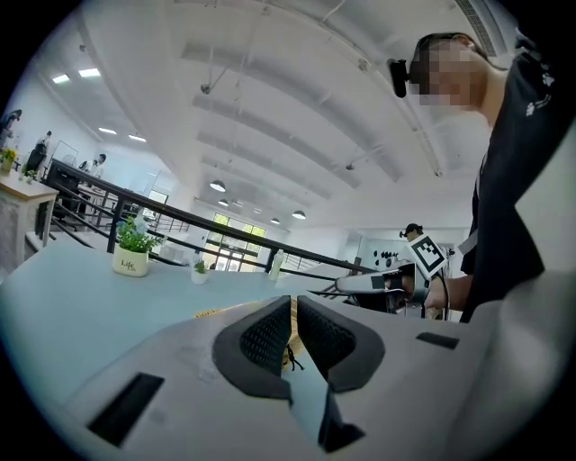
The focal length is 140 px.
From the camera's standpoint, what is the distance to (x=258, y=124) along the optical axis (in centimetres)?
302.2

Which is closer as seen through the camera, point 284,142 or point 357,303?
point 357,303

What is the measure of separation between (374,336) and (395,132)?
3.532 metres

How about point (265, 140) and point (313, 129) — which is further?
point (265, 140)

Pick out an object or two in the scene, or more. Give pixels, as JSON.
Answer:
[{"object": "box", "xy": [211, 311]}]

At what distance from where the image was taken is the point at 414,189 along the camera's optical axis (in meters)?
2.809

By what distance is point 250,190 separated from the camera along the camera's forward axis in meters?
5.965

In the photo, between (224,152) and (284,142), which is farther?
(224,152)

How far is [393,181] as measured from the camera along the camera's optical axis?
10.639ft

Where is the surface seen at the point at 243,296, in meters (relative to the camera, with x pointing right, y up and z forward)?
(-0.192, -0.266, 0.492)

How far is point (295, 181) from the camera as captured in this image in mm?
4898

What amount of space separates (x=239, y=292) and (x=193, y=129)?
5.004 m

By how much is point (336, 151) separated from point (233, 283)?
390.6 cm

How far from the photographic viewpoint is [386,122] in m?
1.918

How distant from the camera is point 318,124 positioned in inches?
104.17

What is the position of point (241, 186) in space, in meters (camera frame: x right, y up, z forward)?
(-2.256, 1.949, 5.770)

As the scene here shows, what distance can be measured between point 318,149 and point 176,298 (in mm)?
4126

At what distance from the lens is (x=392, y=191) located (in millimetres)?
3414
